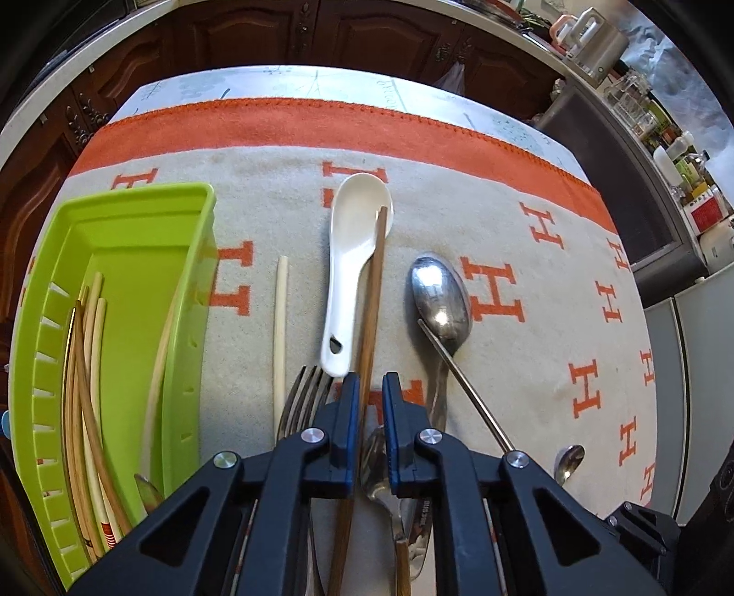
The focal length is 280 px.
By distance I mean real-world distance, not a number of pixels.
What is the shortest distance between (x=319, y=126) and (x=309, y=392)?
0.656 feet

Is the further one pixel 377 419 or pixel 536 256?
pixel 536 256

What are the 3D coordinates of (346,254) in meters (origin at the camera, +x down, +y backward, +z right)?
(-0.031, -0.153, -0.010)

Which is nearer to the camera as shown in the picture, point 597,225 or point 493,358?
point 493,358

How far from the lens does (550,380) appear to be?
6.55 inches

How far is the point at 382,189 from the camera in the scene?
173mm

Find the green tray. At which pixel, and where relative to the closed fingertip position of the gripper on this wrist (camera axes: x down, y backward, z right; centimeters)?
[138,257], offset (-6.7, 0.4, -13.6)

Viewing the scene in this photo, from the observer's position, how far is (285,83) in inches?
8.44

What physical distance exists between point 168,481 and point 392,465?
78 millimetres

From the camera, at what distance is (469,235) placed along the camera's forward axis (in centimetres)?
18.7

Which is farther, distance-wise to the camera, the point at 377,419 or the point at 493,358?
the point at 493,358

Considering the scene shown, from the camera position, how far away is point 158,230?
0.390ft

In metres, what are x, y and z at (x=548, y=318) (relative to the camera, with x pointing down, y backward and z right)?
(0.006, -0.182, 0.139)

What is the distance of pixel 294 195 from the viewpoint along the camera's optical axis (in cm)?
16.5

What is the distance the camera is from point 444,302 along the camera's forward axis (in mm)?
151

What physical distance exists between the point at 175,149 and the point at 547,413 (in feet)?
1.122

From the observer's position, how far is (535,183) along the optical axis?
24.0cm

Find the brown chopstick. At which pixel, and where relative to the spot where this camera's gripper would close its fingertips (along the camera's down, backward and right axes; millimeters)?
[373, 294], offset (-44, -20, 4)

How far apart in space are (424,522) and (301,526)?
0.102 m
